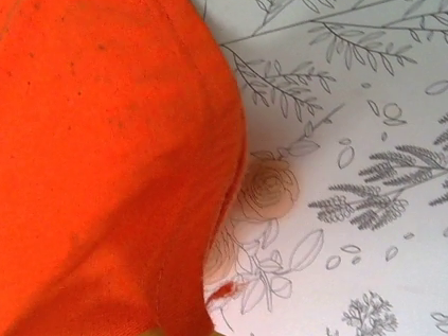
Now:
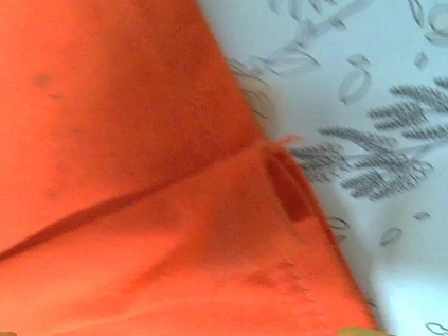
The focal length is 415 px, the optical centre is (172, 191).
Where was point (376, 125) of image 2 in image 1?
[365, 180]
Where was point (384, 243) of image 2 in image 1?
[388, 258]
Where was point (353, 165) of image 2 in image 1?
[355, 208]
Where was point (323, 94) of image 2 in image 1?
[327, 165]
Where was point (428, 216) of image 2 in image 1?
[413, 235]
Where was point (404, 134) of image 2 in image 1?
[383, 183]
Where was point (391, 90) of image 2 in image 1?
[370, 157]
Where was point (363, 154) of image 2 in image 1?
[360, 199]
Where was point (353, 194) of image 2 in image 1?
[359, 227]
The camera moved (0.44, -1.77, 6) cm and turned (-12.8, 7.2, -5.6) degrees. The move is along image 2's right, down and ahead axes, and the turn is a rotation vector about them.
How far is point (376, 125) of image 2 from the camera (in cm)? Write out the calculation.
In image 1: (365, 180)
Lens distortion: small
Without the rotation = (365, 180) rotated by (12.8, -7.2, 5.6) degrees = (313, 104)
Shift in x = 313 - 376 = -63 px
Pixels from centre = 313 - 172 = 141 px
Depth = (focal length * move right - pixels from centre * move ahead) / shift = (415 * 0.44 - 141 * 6) / (-63) = (182.6 - 846) / (-63) = -663.4 / (-63) = 10.5 cm
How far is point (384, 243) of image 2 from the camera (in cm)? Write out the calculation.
In image 1: (388, 258)
Lens distortion: small
Without the rotation = (388, 258) rotated by (12.8, -7.2, 5.6) degrees = (320, 181)
Shift in x = 320 - 384 = -64 px
Pixels from centre = 320 - 172 = 148 px
Depth = (focal length * move right - pixels from centre * move ahead) / shift = (415 * 0.44 - 148 * 6) / (-64) = (182.6 - 888) / (-64) = -705.4 / (-64) = 11.0 cm
